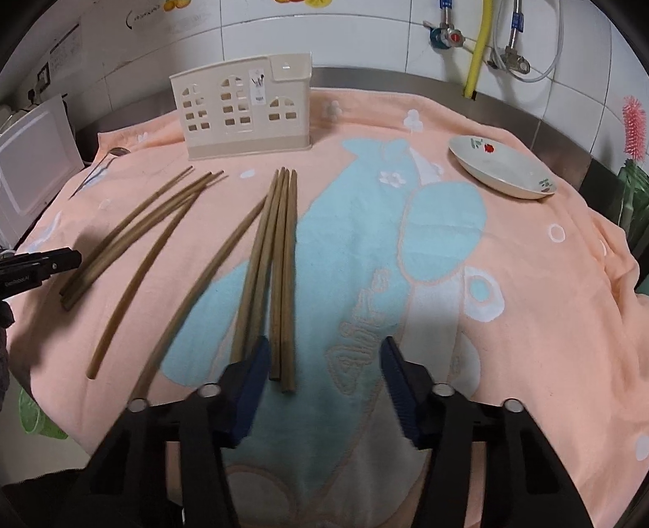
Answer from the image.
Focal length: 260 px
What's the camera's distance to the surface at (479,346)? About 0.140 m.
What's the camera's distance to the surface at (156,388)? About 0.119 m.
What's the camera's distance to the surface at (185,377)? About 0.127 m.
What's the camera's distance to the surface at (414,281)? About 0.178 m.
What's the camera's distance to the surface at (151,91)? About 0.364 m.
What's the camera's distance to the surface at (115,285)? About 0.172 m.
